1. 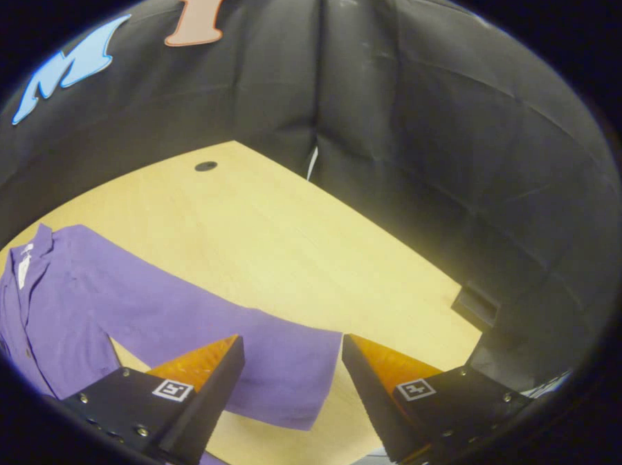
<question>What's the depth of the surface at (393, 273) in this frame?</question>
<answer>The surface at (393, 273) sits about 273 mm away.</answer>
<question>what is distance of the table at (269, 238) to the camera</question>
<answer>Somewhere near 298 mm.</answer>
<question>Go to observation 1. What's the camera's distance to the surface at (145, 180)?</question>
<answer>Depth: 393 mm.</answer>
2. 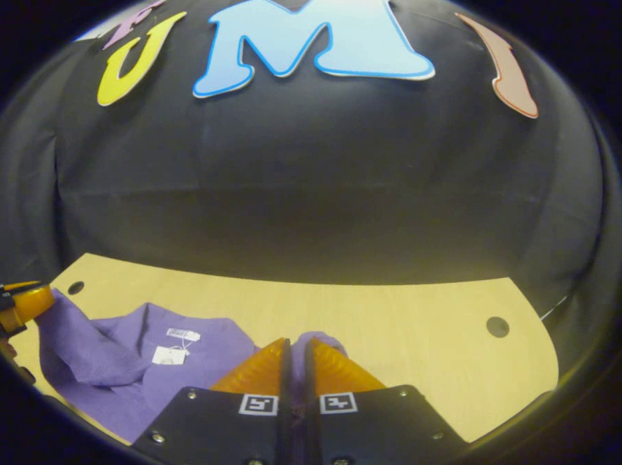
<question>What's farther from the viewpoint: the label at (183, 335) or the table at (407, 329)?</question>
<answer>It would be the table.</answer>
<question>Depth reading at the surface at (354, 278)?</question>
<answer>It's about 368 mm away.</answer>
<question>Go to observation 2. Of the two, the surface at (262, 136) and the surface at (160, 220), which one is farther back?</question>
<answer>The surface at (160, 220).</answer>
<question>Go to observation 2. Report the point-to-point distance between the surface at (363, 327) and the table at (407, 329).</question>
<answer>About 67 mm apart.</answer>
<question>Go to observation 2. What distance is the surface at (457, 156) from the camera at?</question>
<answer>Maybe 254 mm.</answer>
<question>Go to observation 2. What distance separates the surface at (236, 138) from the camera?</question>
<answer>Looks like 277 mm.</answer>
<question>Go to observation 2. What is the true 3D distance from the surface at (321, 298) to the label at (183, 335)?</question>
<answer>roughly 213 mm</answer>
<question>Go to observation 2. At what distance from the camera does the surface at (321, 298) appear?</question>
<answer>The surface at (321, 298) sits about 329 mm away.</answer>
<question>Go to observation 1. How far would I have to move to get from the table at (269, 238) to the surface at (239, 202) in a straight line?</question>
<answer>109 mm or so.</answer>
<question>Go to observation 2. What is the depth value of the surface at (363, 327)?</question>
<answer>Its depth is about 276 mm.</answer>
